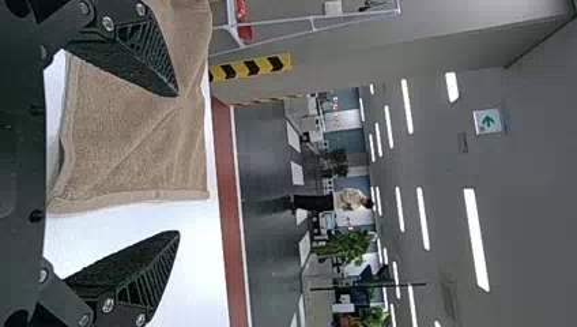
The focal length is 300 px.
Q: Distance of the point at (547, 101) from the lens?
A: 224.2 centimetres, roughly.
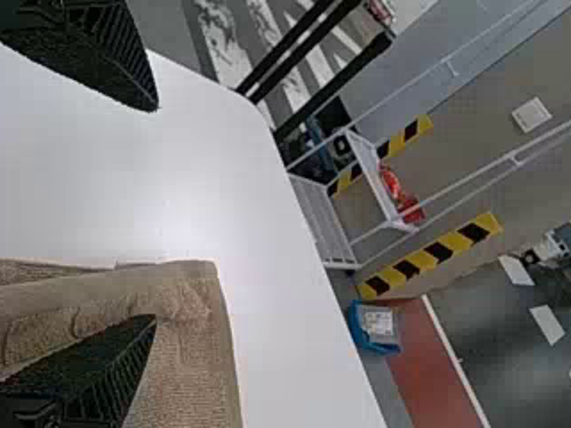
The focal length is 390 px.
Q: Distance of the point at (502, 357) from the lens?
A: 336.4 centimetres, roughly.
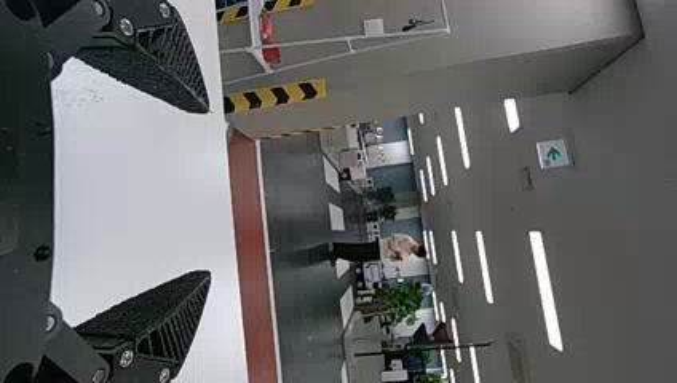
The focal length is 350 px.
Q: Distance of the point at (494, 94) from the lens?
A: 268.3 centimetres, roughly.
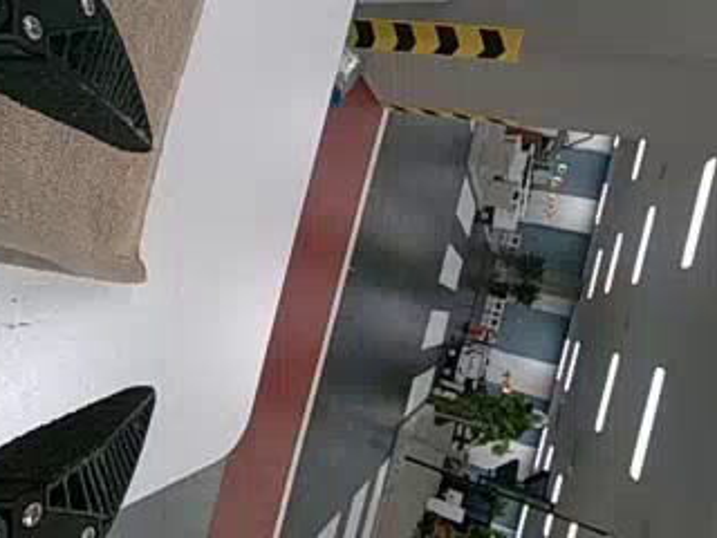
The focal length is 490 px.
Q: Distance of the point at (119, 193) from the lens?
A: 26.5 centimetres, roughly.
